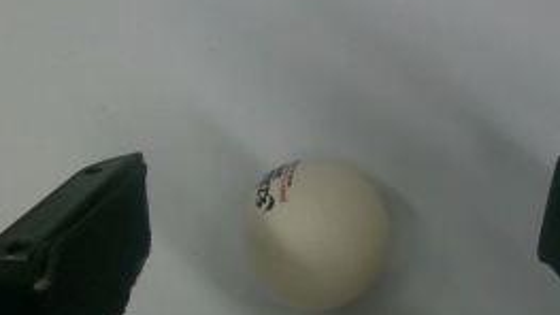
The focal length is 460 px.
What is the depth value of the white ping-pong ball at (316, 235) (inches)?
~4.3 inches
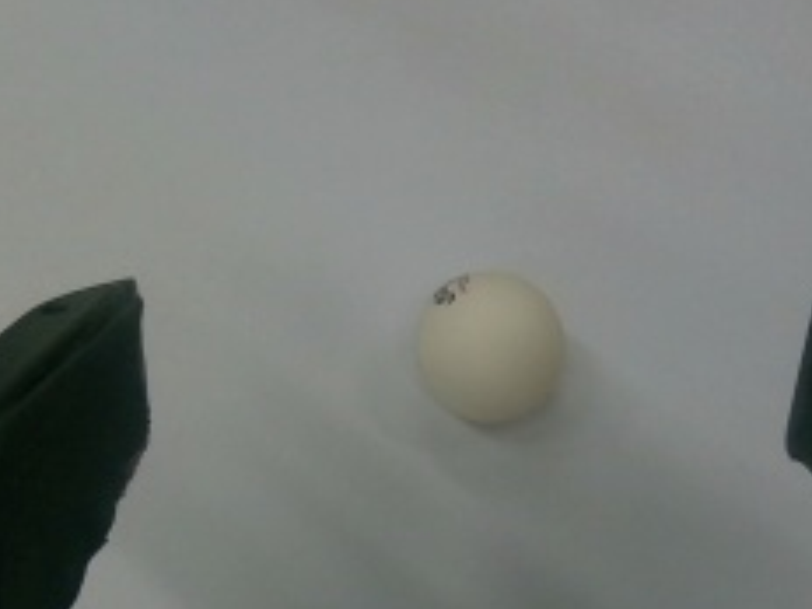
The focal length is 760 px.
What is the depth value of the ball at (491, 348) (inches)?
~7.4 inches
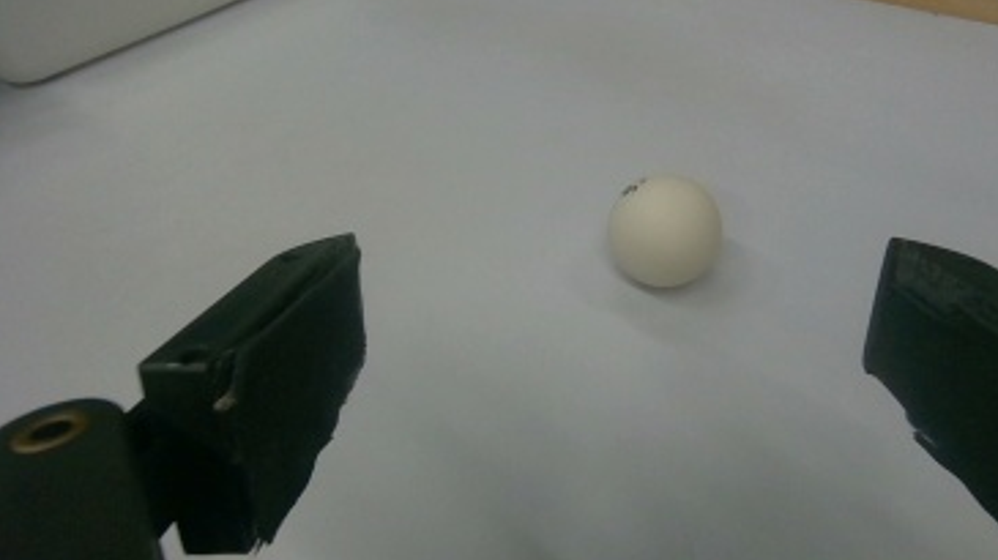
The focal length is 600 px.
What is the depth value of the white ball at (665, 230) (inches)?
~7.7 inches
